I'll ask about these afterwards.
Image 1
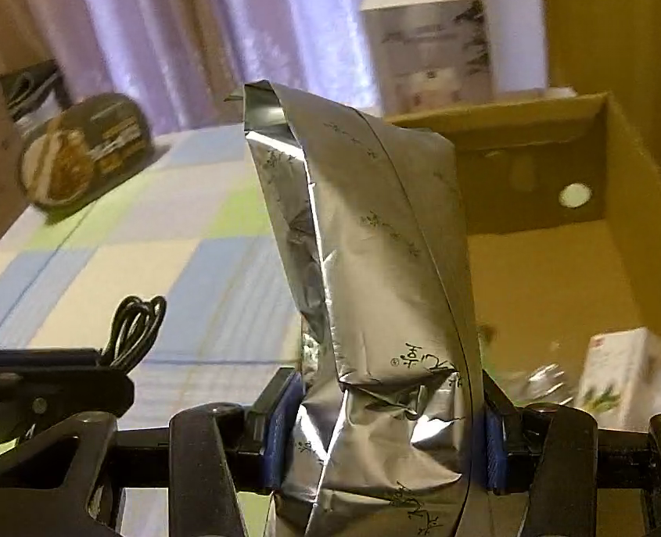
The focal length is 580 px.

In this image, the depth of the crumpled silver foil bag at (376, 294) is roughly 10.5 cm.
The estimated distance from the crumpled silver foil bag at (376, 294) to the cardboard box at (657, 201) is 30.3 cm.
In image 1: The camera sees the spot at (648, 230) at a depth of 36.2 cm.
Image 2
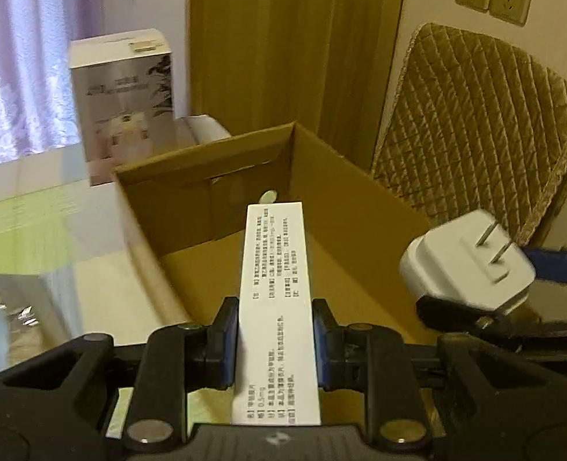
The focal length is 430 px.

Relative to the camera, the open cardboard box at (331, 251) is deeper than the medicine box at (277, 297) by 36.6 cm.
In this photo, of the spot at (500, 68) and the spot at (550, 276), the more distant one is the spot at (500, 68).
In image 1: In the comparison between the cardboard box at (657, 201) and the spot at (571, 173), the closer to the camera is the cardboard box at (657, 201).
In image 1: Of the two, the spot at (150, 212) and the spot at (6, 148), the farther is the spot at (6, 148).
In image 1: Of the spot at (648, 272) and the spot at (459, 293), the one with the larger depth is the spot at (648, 272).
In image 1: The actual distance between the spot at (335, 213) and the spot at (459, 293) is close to 2.8 cm.
